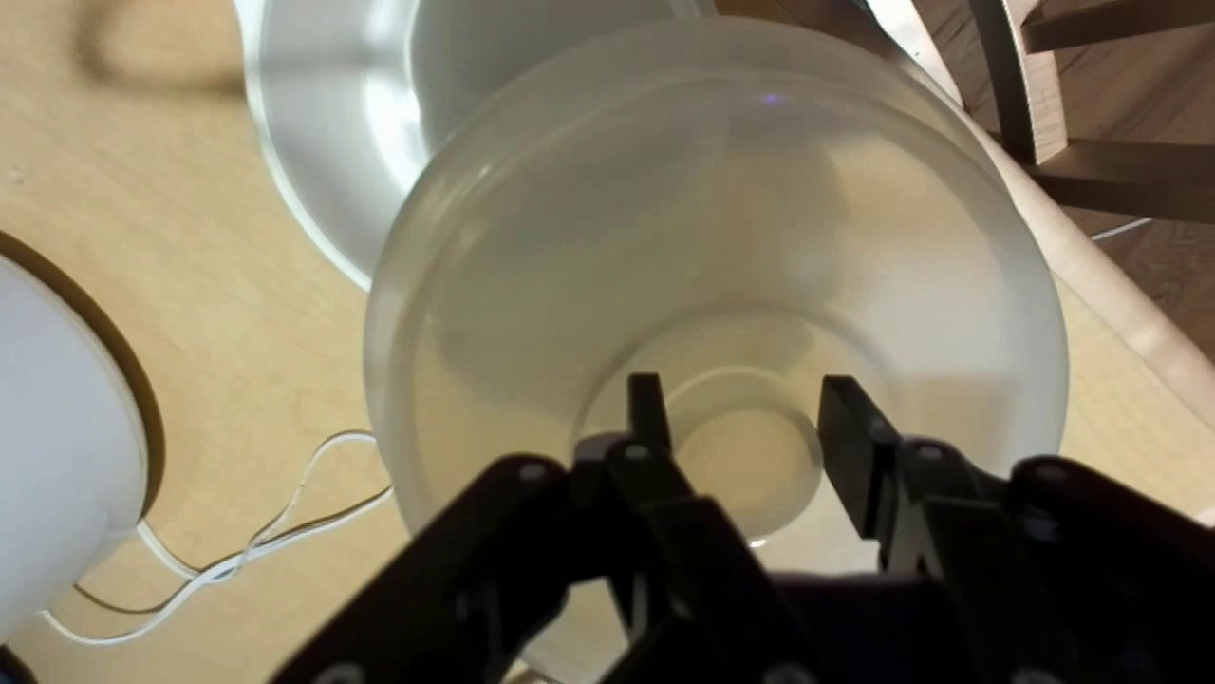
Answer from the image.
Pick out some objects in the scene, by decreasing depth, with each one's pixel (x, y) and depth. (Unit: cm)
- wooden chair: [1162, 180], 42.6 cm
- white cylindrical container: [73, 444], 39.6 cm

